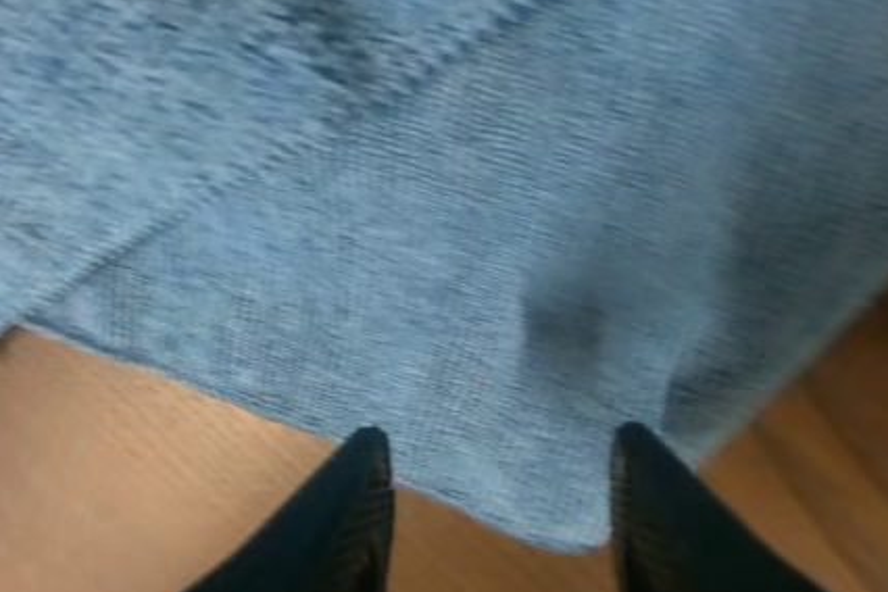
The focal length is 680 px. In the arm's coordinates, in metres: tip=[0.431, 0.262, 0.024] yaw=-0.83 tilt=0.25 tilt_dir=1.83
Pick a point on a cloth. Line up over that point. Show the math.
Cloth: at (453, 149)
Spot straight below the gripper: (532, 361)
Offset right in the picture: about -0.014 m
Offset up in the picture: about 0.040 m
Picture right, in the arm's axes = (cos(yaw), sin(yaw)) = (cos(-0.83), sin(-0.83)) = (0.675, -0.738)
Picture up, in the arm's axes = (-sin(yaw), cos(yaw)) = (0.738, 0.675)
Move = offset right * picture right + offset up * picture up = -0.014 * (0.675, -0.738) + 0.040 * (0.738, 0.675) = (0.020, 0.037) m
Goal = tip + move = (0.431, 0.262) + (0.020, 0.037) = (0.451, 0.299) m
Length of the move = sqrt(0.020^2 + 0.037^2) = 0.042 m
Lined up before the move (within 0.02 m)? 0.042 >= 0.02, so no
